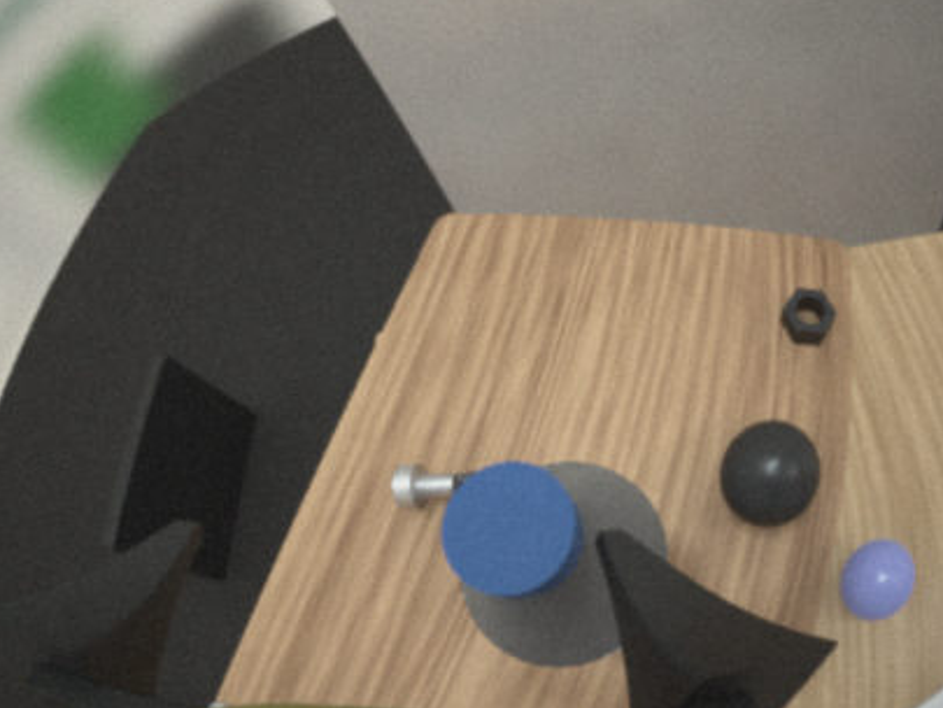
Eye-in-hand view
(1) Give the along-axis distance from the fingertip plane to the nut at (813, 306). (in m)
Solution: 0.179 m.
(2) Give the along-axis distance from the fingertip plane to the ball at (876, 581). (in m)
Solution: 0.023 m.
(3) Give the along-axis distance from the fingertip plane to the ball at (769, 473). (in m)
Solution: 0.080 m.
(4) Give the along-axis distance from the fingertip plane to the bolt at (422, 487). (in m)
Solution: 0.173 m.
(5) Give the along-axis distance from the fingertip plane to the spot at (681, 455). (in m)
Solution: 0.148 m.
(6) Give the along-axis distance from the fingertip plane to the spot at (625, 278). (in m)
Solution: 0.264 m.
